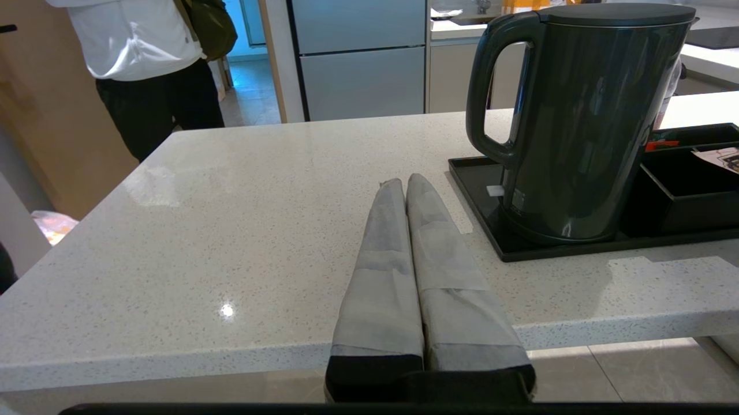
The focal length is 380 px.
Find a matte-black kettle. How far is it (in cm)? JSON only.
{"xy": [604, 48], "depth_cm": 32.5}
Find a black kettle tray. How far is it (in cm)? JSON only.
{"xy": [476, 172], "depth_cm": 61.0}
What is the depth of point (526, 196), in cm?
43.4
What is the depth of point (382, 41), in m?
1.934
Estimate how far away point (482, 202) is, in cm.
52.7
